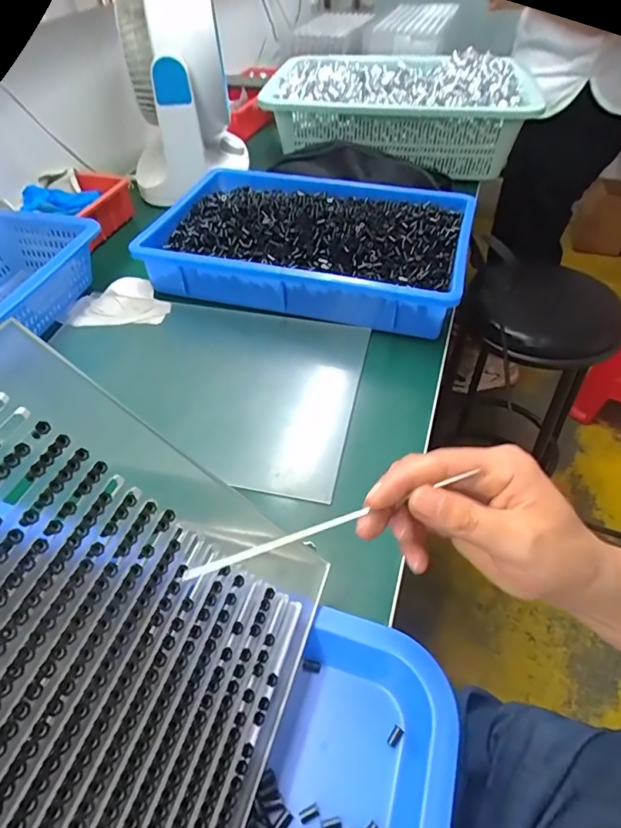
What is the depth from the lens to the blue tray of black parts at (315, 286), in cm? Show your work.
Edge pixels: (131, 240), (464, 286)
Real size across the view ≈ 41.3 cm
Size in the image = √((464 − 131)² + (286 − 240)²) = 336 px
Focal length ≈ 490 px
Distance from the camera = focal length × real size / size in the image = 490 × 41.3 / 336 = 60.2 cm
